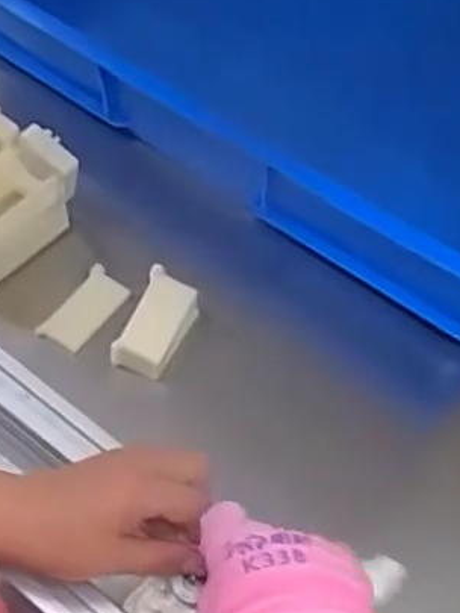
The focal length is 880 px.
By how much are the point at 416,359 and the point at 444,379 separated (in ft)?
0.10

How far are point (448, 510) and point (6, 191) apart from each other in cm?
54.5

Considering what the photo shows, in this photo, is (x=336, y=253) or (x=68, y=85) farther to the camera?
(x=68, y=85)

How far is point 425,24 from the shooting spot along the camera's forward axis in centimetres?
107.7

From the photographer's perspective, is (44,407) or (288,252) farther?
(288,252)

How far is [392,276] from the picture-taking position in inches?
28.76

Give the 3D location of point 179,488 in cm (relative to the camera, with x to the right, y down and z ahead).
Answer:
(-2.6, 9.4, 44.8)

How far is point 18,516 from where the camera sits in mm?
422

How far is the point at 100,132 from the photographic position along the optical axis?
2.814ft

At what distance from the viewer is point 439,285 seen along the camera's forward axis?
705 mm

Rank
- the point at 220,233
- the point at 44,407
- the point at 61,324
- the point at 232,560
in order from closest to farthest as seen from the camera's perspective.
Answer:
the point at 232,560, the point at 44,407, the point at 61,324, the point at 220,233

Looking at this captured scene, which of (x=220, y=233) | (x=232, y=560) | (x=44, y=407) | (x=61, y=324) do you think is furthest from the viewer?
(x=220, y=233)

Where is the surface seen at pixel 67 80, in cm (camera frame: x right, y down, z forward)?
(-15.1, -20.8, 84.1)

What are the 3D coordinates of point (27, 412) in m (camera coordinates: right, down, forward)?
(-0.124, 0.065, 0.534)

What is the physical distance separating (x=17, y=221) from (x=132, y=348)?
16.3 centimetres

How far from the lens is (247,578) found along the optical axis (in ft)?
1.23

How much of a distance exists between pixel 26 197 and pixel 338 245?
0.26 metres

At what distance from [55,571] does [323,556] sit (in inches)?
5.38

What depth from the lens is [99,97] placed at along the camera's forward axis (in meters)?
0.82

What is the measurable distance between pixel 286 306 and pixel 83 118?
0.27 m

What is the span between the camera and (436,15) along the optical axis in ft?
3.48

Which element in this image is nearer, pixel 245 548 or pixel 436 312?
pixel 245 548

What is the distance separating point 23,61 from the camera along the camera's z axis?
33.86 inches
